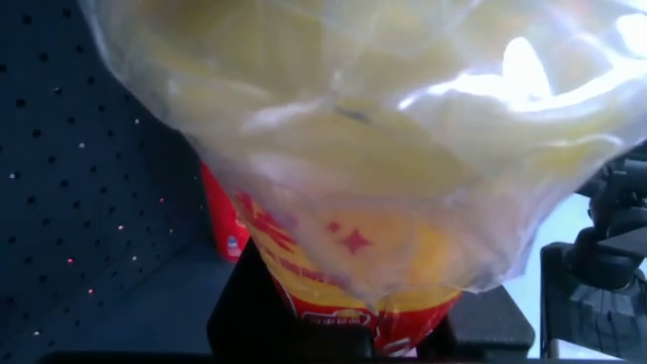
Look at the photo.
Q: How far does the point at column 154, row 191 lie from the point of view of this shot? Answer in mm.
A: 355 mm, roughly.
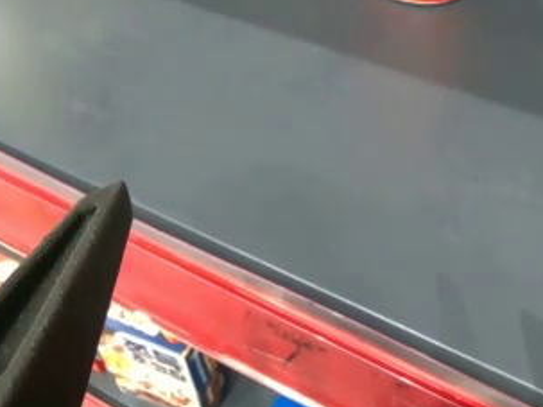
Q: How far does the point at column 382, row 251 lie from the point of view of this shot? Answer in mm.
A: 245 mm, roughly.
